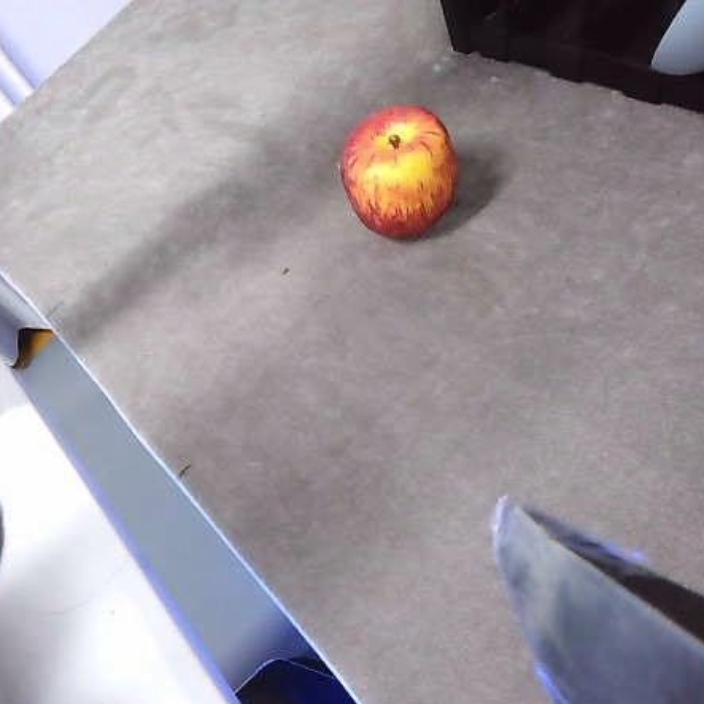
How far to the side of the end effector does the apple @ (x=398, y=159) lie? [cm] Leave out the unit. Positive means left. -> -8.5
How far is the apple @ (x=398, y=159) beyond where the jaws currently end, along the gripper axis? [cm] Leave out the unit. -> 32.4
